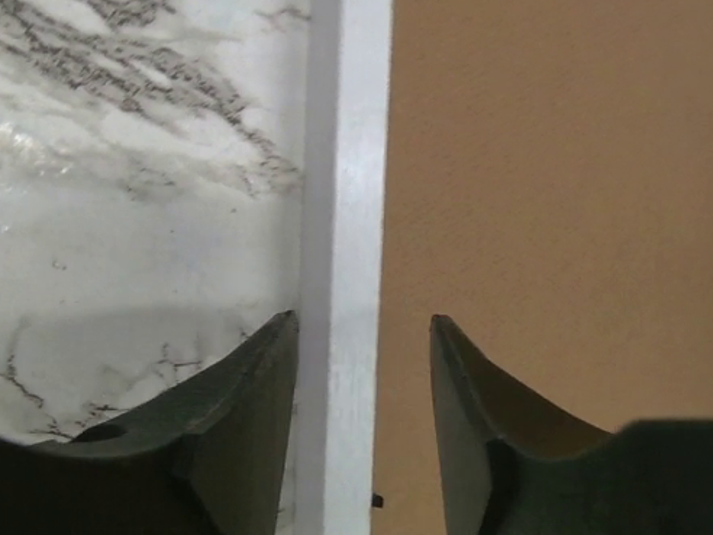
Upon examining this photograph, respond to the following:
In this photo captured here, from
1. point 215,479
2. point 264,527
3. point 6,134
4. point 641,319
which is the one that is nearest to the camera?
point 215,479

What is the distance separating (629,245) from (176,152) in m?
0.195

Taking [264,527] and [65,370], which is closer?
[264,527]

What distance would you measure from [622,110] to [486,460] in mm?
215

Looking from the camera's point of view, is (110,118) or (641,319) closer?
(110,118)

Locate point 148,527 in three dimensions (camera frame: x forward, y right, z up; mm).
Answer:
(62, -22, -28)

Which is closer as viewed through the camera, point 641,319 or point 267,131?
point 267,131

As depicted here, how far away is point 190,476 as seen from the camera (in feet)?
0.243

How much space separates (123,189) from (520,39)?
15.1 centimetres

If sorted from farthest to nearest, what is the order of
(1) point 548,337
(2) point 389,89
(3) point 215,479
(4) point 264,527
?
(1) point 548,337
(2) point 389,89
(4) point 264,527
(3) point 215,479

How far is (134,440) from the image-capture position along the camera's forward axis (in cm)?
7.2

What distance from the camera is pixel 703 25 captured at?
0.259 m

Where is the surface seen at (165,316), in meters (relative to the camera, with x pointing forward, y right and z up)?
(0.182, -0.060, -0.015)

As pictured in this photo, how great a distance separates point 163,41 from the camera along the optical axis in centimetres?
17.3

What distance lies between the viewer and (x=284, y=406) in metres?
0.139

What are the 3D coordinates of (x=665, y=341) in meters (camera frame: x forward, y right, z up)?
(0.268, 0.151, -0.036)

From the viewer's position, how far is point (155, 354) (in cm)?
18.2

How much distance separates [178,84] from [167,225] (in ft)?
0.143

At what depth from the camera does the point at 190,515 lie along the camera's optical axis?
74 mm

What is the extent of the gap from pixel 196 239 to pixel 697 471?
0.557ft

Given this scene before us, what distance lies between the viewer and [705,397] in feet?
0.946

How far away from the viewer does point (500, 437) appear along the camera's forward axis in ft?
0.234

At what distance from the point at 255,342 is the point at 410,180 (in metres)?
0.093
